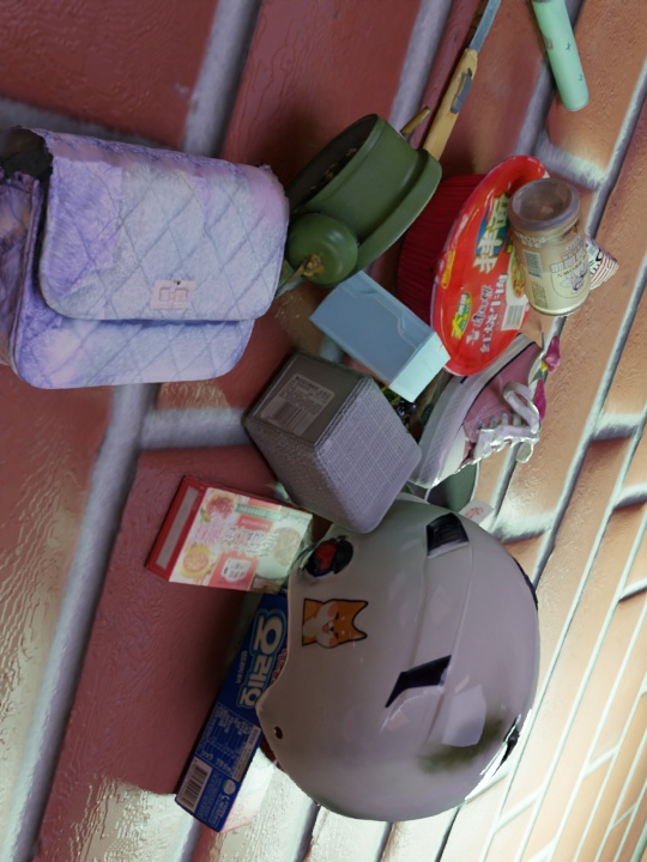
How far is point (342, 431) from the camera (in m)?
0.808
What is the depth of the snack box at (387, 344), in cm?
81.1
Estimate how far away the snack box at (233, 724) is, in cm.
94.4
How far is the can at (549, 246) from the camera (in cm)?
92.2
